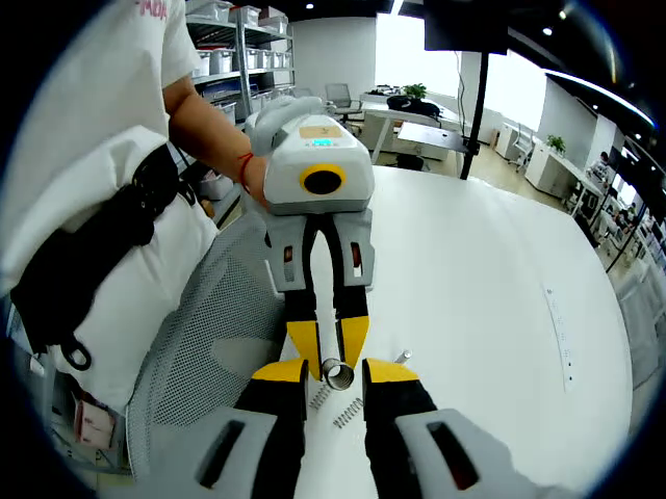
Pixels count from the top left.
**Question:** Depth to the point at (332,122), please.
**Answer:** 12.5 centimetres.

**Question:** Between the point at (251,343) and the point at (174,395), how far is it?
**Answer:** 15.2 centimetres.

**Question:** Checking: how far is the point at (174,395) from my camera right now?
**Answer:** 17.0 centimetres.

